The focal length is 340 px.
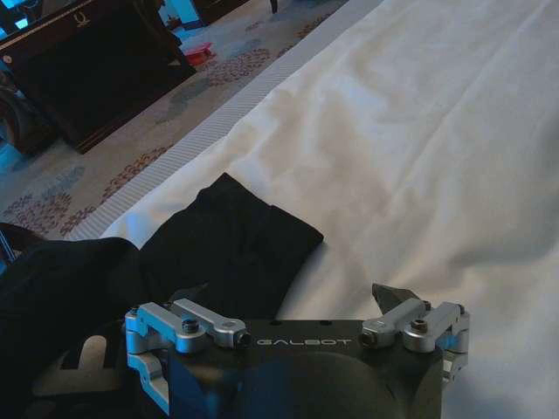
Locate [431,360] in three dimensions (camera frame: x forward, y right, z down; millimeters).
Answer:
(113, 51, 50)

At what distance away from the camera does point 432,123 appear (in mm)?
288

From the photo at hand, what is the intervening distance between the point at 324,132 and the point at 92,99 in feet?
9.08

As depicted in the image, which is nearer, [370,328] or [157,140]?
[370,328]

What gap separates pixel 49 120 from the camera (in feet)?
8.06

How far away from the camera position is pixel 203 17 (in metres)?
4.16

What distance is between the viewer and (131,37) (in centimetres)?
269.7

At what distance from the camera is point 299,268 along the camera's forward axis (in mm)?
234

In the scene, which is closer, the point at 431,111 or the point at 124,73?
the point at 431,111

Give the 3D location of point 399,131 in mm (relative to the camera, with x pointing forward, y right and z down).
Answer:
(301, 108, -71)

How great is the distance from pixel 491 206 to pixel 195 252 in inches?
8.84

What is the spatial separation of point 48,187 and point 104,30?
4.056 feet

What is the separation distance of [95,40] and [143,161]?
1.20m

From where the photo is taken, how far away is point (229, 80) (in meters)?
2.52

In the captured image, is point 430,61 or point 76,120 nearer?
point 430,61

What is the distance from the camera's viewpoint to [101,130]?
2.62 meters

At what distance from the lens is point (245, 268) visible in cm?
25.8
